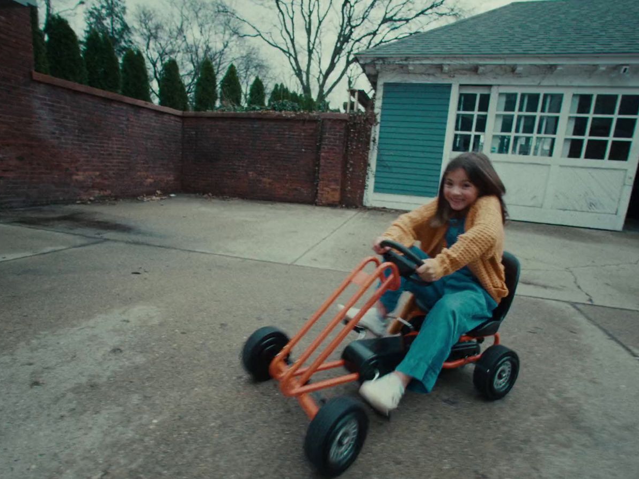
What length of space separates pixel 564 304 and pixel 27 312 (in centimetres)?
471

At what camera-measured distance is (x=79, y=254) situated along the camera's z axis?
410 centimetres

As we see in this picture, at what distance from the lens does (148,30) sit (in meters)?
28.5

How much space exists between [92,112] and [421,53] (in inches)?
283

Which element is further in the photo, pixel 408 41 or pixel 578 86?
pixel 408 41

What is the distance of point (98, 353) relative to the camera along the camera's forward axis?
223 cm

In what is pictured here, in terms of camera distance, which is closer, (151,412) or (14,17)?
(151,412)

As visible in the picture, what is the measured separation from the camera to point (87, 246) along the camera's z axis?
4.45m

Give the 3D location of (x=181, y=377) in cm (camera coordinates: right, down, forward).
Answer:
(-78, 78, 205)

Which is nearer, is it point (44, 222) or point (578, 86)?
point (44, 222)

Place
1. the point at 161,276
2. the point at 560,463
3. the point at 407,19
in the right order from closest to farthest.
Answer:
the point at 560,463 < the point at 161,276 < the point at 407,19

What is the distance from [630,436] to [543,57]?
796 cm

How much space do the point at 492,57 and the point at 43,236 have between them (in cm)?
869

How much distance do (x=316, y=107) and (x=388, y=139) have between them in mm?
7354

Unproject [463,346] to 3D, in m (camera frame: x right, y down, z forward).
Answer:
(0.80, 0.60, 2.02)

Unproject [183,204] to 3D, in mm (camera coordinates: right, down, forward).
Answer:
(-3167, -824, 8471)

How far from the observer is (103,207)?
722cm

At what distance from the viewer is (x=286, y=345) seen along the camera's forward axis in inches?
72.9

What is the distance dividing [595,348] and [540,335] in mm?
363

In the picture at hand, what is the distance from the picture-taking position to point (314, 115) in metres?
9.10

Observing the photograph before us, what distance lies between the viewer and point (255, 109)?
36.8ft

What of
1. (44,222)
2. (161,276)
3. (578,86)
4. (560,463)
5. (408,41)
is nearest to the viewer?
(560,463)

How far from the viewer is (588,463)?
5.31 feet
